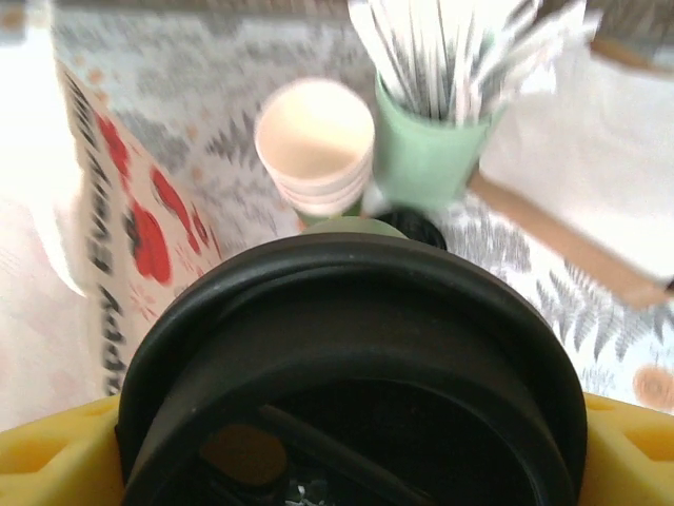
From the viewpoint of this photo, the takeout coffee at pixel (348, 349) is 0.053 m away.
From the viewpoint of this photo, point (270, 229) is 0.451 m away.
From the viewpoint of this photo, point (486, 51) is 0.297 m away.
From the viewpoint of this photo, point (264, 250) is 0.066 m away.
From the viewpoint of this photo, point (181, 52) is 0.534 m away.
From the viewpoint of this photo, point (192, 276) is 0.308 m away.
